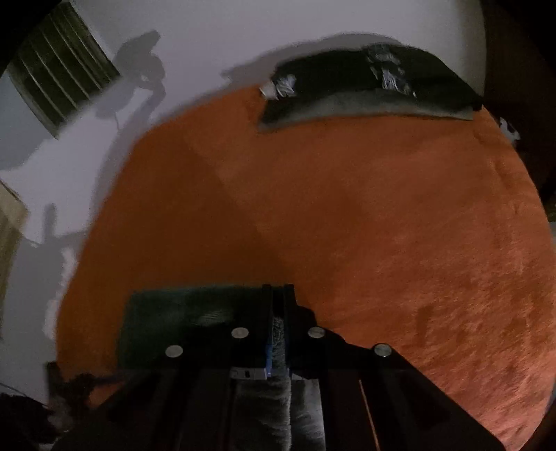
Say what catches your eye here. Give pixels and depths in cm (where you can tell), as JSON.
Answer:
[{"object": "orange blanket", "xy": [382, 226], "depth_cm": 21.9}, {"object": "garment", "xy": [166, 318]}, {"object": "pale wall", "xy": [226, 41]}]

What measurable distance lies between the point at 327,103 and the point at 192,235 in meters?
0.339

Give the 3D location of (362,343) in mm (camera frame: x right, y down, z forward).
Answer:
(82, 107, 172)

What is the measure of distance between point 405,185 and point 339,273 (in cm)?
14.1

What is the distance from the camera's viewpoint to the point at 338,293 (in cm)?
20.5

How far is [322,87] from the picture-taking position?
35.0 centimetres

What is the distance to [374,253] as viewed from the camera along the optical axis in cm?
20.9

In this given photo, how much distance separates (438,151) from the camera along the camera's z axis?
0.752ft

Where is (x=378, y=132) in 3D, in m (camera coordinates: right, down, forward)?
(0.160, -0.158, 0.284)

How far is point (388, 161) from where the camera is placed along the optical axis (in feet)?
0.829

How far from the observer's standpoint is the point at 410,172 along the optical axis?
23.3 centimetres

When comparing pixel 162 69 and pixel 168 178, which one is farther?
pixel 162 69

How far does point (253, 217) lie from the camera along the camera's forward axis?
29.2 cm

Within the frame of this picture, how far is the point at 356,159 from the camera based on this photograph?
0.899 ft

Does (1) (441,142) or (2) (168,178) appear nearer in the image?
(1) (441,142)

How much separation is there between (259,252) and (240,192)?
0.112 meters

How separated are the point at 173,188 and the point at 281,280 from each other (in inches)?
12.89

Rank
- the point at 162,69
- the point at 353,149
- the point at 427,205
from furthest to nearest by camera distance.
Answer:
1. the point at 162,69
2. the point at 353,149
3. the point at 427,205
